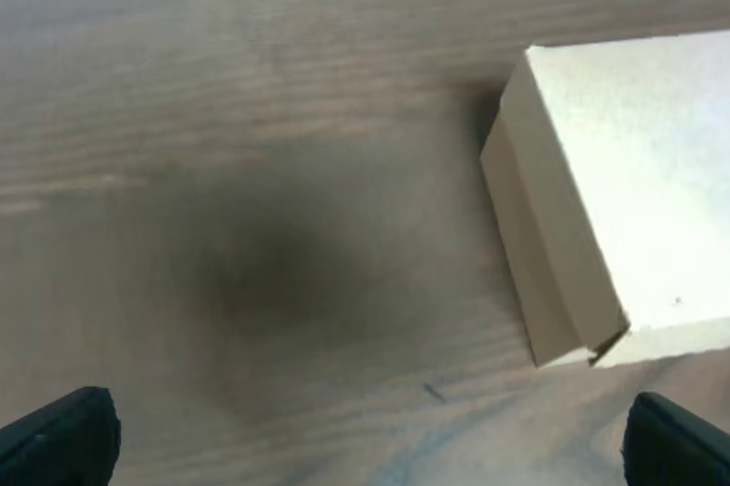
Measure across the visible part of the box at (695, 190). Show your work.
Physical span: about 14.9 cm
Edges: (681, 36), (710, 348)
Apparent span = sqrt((710 - 681)^2 + (348 - 36)^2) = 313 px
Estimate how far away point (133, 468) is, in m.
0.266
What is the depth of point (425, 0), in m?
0.397
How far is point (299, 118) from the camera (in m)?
0.353
